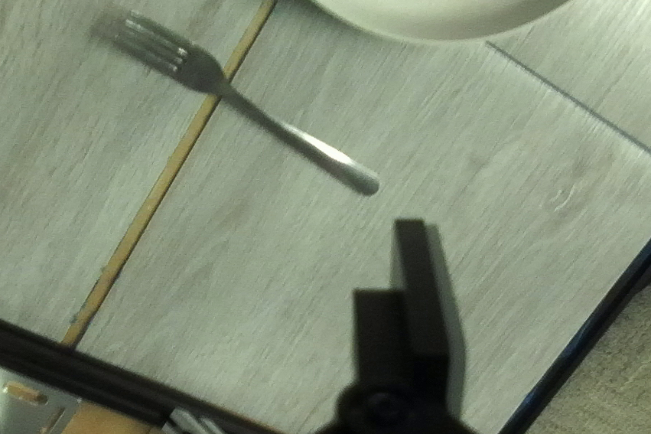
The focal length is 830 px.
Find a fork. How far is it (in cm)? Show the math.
Location: (166, 50)
Edge pixels: (121, 24), (378, 179)
Size in pixels = sqrt((378 - 121)^2 + (179 - 24)^2) = 300 px
True size: about 17.5 cm
Depth = focal length * true size / size in pixels = 830 * 17.5 / 300 = 48.4 cm
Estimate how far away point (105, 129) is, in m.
0.47
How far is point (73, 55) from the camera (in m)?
0.45
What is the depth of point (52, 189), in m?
0.48
